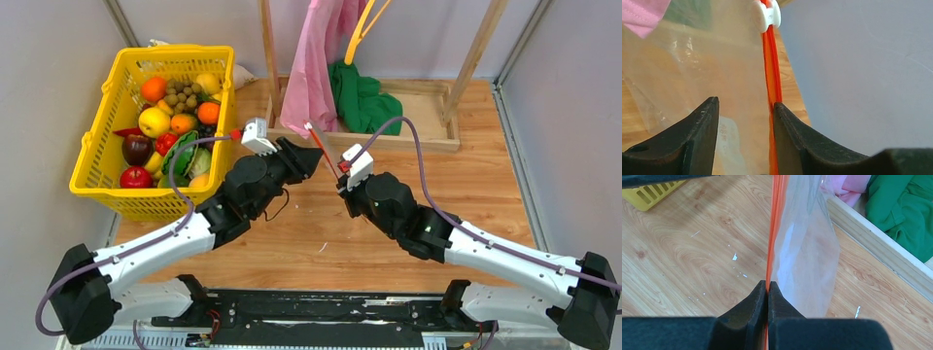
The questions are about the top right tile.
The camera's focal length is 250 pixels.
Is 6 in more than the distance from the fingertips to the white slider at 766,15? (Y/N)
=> Y.
